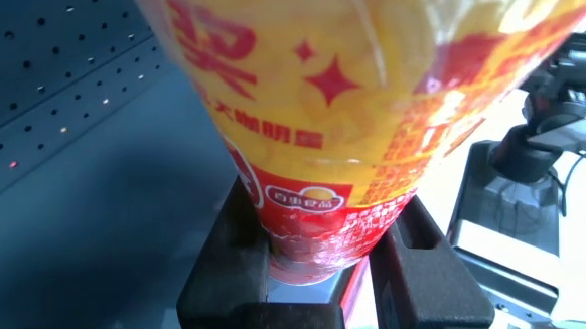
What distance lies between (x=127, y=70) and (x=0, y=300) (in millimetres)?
227

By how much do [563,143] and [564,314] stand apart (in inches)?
7.97

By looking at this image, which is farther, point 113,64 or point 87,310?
point 113,64

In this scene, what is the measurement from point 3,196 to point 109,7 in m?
0.187

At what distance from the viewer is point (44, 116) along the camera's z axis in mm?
285

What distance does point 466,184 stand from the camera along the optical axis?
49.6 cm

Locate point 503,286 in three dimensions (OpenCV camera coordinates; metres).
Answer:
(0.260, 0.150, 0.407)

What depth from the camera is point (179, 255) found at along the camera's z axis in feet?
0.896

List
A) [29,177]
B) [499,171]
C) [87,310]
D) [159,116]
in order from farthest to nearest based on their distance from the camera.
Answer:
[499,171] → [159,116] → [29,177] → [87,310]

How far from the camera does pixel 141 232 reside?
278 millimetres

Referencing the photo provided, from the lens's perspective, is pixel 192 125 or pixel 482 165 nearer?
pixel 192 125

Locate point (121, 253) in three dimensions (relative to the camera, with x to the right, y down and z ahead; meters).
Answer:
(-0.139, 0.072, 0.264)

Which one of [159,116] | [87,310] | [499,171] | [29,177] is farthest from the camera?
[499,171]

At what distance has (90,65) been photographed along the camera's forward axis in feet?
0.995

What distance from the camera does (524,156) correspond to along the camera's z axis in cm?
45.6

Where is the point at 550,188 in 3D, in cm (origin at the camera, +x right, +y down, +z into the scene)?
(37.6, 3.5, 48.3)

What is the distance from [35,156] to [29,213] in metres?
0.057

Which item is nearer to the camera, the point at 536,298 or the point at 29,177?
the point at 29,177

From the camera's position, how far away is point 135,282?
25.4cm

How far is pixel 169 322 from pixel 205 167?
5.62 inches

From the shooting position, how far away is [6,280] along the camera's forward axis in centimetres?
23.8

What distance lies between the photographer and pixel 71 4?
26.3cm
